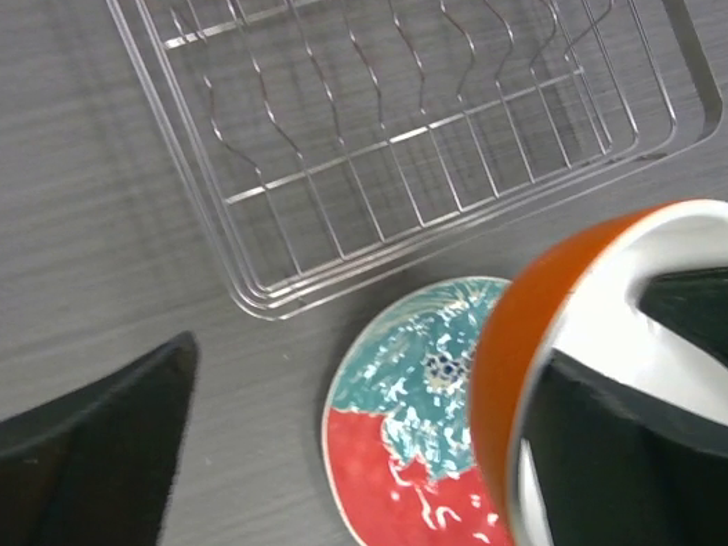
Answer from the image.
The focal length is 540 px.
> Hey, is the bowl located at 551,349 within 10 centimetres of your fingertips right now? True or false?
True.
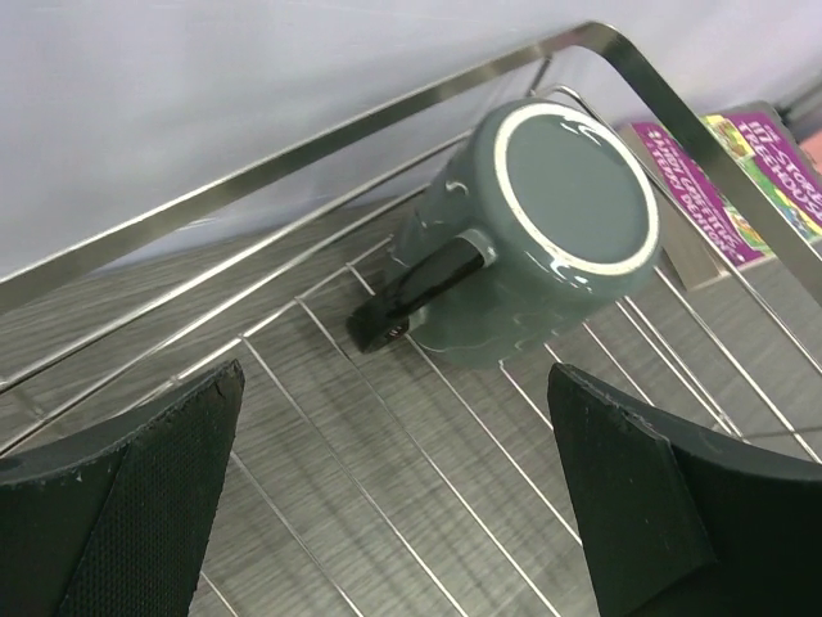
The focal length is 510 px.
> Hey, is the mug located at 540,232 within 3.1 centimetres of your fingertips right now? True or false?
False.
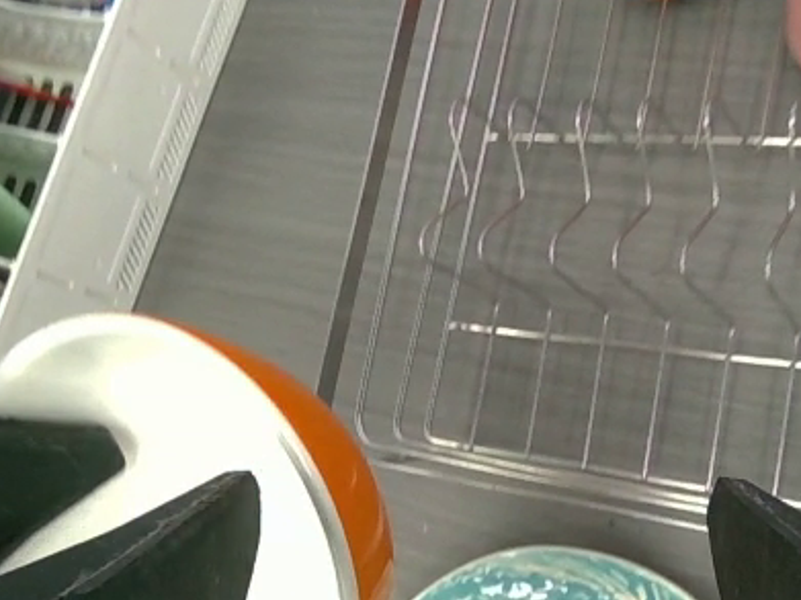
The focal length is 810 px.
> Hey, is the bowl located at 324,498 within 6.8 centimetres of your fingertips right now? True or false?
True.
